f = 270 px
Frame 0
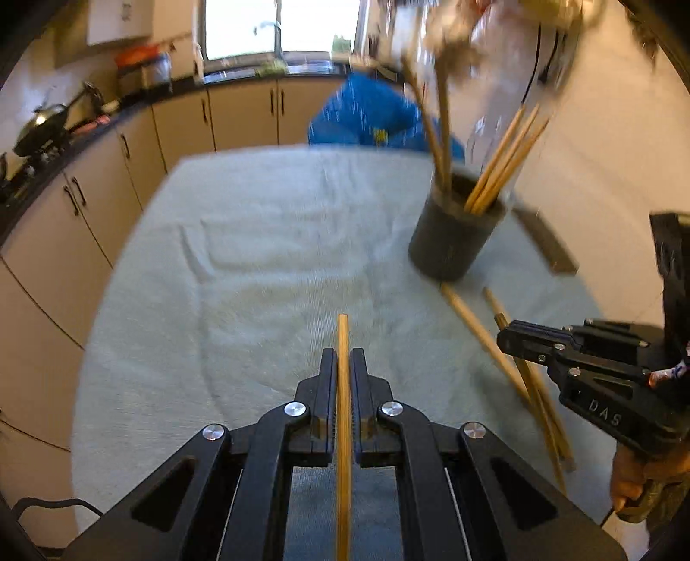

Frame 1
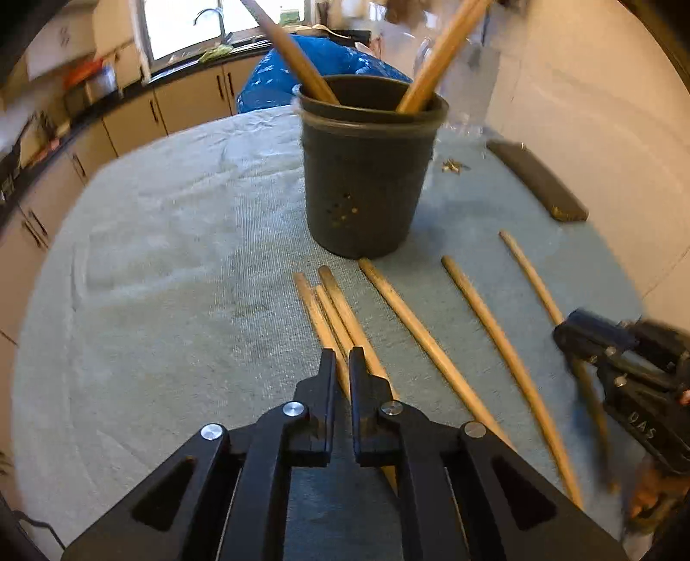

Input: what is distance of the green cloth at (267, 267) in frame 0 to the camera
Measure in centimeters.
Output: 26.9 centimeters
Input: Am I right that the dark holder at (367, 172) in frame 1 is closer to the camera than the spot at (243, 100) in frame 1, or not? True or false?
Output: true
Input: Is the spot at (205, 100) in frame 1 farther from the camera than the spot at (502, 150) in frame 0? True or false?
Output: true
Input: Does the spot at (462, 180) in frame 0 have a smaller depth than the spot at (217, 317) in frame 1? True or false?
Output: false
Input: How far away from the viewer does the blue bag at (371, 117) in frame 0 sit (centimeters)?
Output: 67.2 centimeters
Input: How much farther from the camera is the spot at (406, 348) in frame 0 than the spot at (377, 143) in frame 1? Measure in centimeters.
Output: 12.7 centimeters
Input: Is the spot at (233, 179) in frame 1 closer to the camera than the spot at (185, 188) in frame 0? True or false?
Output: true
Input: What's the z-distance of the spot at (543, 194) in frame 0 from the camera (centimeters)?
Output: 49.8 centimeters
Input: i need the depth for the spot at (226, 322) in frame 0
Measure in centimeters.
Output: 22.4 centimeters
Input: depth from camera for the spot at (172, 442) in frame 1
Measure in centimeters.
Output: 10.4 centimeters
